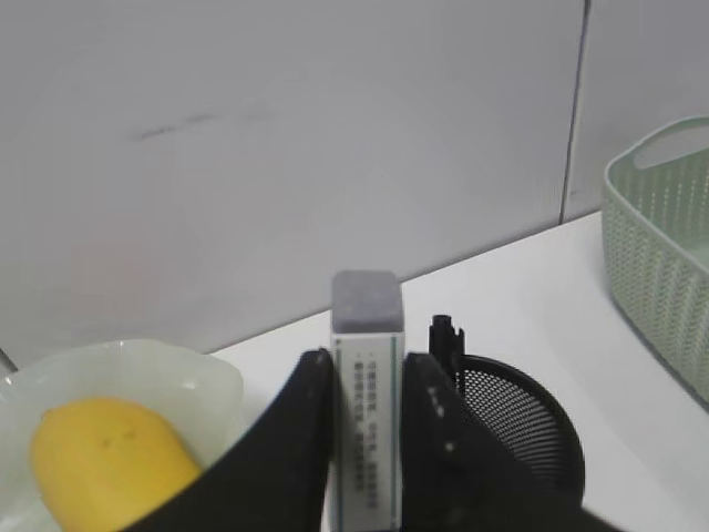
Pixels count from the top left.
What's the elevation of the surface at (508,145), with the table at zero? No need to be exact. It's 0.08 m up.
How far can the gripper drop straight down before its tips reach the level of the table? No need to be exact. The tips are 0.18 m up.
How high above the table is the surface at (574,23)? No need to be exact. It's 0.15 m up.
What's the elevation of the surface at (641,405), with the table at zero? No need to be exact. It's 0.00 m up.
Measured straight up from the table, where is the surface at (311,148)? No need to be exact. It's 0.12 m up.
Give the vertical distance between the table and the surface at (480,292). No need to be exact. It's 0.00 m up.
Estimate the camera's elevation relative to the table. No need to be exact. The camera is at 0.28 m.
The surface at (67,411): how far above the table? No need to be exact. It's 0.05 m up.
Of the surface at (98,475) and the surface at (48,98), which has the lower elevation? The surface at (98,475) is lower.
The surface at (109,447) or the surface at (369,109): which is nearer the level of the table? The surface at (109,447) is lower.
